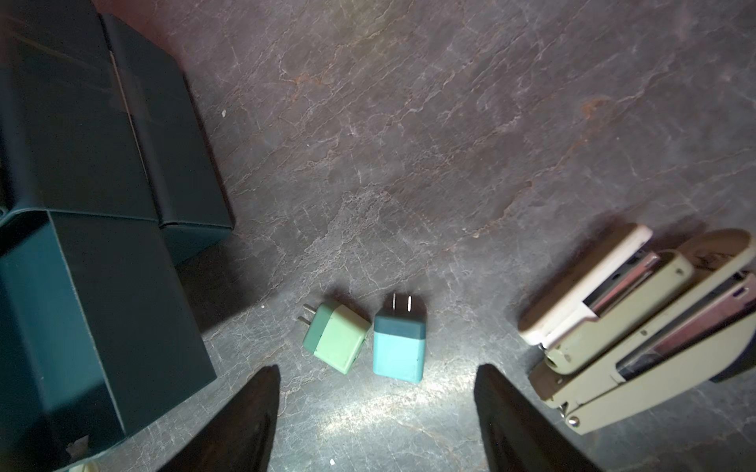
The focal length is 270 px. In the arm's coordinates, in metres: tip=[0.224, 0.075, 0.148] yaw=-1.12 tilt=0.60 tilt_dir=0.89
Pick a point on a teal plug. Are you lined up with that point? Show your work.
Teal plug: at (397, 331)
Where the gripper would land, going straight down: (419, 307)
Gap right in the image ≈ -0.015 m
Gap up in the image ≈ -0.014 m
Image right, in the arm's axes = (cos(yaw), sin(yaw)) = (cos(-1.12), sin(-1.12)) = (0.436, -0.900)
Image up, in the arm's axes = (-sin(yaw), cos(yaw)) = (0.900, 0.436)
Move = gap right * image right + gap up * image up = -0.015 * (0.436, -0.900) + (-0.014) * (0.900, 0.436) = (-0.019, 0.007) m
Target = tip + move = (0.224, 0.075) + (-0.019, 0.007) = (0.205, 0.082) m
Distance to move = sqrt((-0.019)^2 + 0.007^2) = 0.02025 m
Lined up (within 0.02 m)? 0.02025 >= 0.02, so no
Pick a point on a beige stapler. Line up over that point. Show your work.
Beige stapler: at (594, 395)
Where the gripper would land, going straight down: (419, 307)
Gap right in the image ≈ 0.115 m
Gap up in the image ≈ -0.042 m
Image right, in the arm's axes = (cos(yaw), sin(yaw)) = (cos(-1.12), sin(-1.12)) = (0.436, -0.900)
Image up, in the arm's axes = (-sin(yaw), cos(yaw)) = (0.900, 0.436)
Move = gap right * image right + gap up * image up = 0.115 * (0.436, -0.900) + (-0.042) * (0.900, 0.436) = (0.012, -0.122) m
Target = tip + move = (0.224, 0.075) + (0.012, -0.122) = (0.236, -0.047) m
Distance to move = sqrt(0.012^2 + (-0.122)^2) = 0.123 m
Lined up to begin with (within 0.02 m)? 0.123 >= 0.02, so no
